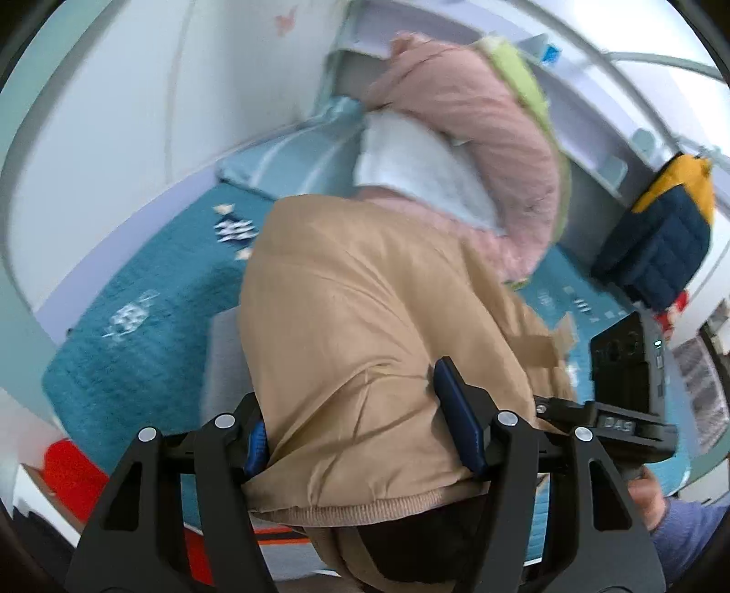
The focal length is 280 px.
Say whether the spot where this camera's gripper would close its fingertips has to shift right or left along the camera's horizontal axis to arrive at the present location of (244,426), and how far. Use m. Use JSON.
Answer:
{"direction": "left", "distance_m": 0.037}

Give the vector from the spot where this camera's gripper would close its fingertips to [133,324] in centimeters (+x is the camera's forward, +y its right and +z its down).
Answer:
(12.9, -28.5, 0.1)

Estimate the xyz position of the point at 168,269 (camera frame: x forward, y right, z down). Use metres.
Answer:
(0.333, -0.283, -0.037)

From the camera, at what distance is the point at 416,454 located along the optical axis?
0.072 metres

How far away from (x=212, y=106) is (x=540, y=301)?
34.54 inches

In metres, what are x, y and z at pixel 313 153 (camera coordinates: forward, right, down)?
(0.570, -0.115, -0.320)

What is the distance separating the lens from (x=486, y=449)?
64mm

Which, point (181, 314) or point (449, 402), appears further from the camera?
point (181, 314)

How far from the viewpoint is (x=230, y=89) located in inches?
15.20

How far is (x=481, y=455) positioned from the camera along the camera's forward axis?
6.3 centimetres

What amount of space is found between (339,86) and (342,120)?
19.2 centimetres

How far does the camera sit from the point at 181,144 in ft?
1.153

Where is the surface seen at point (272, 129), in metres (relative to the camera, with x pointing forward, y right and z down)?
(0.653, -0.256, -0.462)

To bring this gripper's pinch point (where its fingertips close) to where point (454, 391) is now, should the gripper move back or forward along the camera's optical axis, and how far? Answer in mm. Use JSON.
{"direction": "back", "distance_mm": 46}

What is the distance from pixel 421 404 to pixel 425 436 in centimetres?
1.2

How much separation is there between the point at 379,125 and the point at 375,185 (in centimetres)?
17.1

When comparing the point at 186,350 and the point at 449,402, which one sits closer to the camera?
the point at 449,402

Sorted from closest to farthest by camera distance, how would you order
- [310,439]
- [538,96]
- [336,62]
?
[310,439] < [538,96] < [336,62]

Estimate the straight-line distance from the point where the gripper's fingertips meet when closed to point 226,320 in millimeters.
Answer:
210

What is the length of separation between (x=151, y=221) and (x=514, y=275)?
2.340 ft

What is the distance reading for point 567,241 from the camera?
1.080m

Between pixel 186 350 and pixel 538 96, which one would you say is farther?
pixel 538 96

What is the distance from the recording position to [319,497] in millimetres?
60

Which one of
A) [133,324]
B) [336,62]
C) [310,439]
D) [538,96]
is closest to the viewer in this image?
[310,439]

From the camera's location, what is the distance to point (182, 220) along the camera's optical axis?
0.401 metres

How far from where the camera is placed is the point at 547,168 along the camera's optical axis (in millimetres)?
451

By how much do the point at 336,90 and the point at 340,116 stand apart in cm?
12.6
